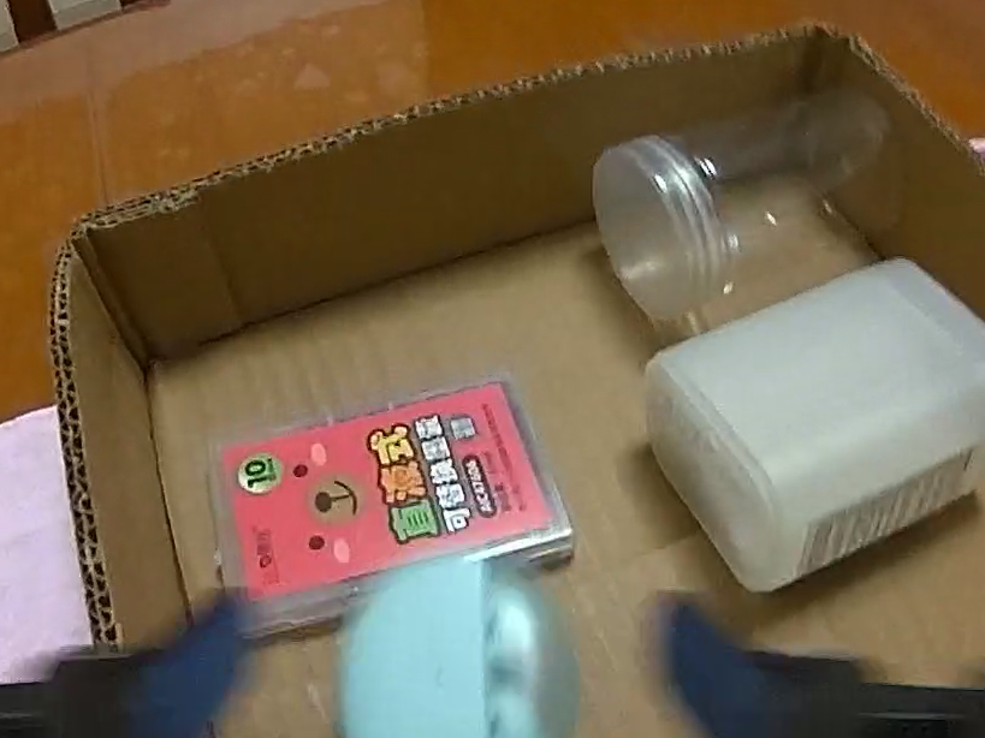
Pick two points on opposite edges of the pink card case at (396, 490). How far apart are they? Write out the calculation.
True size ≈ 7.9 cm
Opposite edges: (229, 527), (534, 461)
Size in the image = √((534 − 229)² + (527 − 461)²) = 312 px
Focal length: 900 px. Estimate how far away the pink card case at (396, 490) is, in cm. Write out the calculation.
Depth = focal length × true size ÷ size in the image = 900 × 7.9 ÷ 312 = 22.8 cm
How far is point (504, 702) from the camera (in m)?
0.134
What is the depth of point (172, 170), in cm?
33.9
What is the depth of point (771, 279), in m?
0.274
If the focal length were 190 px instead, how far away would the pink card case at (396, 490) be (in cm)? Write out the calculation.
Depth = focal length × true size ÷ size in the image = 190 × 7.9 ÷ 312 = 4.8 cm
